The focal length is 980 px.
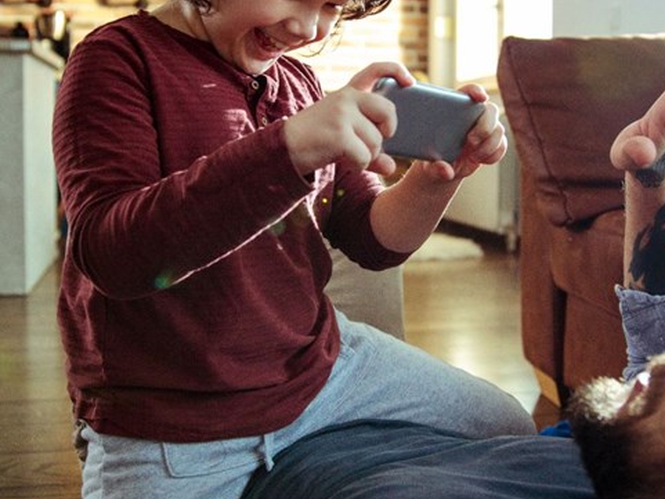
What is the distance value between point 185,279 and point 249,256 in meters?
0.07

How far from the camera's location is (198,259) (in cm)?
85

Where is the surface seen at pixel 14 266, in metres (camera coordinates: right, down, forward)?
(-1.18, 0.06, 3.75)

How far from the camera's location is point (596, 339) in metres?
1.88

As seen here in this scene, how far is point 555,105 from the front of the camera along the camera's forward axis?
205cm

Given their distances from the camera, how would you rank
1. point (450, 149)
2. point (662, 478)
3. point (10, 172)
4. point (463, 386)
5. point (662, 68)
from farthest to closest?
point (10, 172)
point (662, 68)
point (463, 386)
point (450, 149)
point (662, 478)

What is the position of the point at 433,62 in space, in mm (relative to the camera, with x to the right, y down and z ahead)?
(684, -1265, 6551)

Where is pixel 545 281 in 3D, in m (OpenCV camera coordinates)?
(0.47, 0.07, 2.16)

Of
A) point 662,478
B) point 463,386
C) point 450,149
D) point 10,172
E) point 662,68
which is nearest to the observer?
point 662,478

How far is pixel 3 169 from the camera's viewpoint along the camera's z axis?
370 cm

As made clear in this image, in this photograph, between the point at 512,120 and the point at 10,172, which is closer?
the point at 512,120

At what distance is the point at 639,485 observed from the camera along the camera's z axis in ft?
2.43

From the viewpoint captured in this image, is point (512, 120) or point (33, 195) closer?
point (512, 120)

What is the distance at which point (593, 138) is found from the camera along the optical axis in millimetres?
2010

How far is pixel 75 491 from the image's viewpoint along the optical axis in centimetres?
179

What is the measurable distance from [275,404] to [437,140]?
0.34 m

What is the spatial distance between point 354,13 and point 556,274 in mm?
1108

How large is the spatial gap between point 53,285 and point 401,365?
307 centimetres

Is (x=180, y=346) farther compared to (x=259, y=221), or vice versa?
(x=180, y=346)

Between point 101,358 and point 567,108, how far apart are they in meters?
1.30

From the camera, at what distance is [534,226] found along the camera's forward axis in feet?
7.18

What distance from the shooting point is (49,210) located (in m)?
4.48

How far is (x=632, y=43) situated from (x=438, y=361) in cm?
109
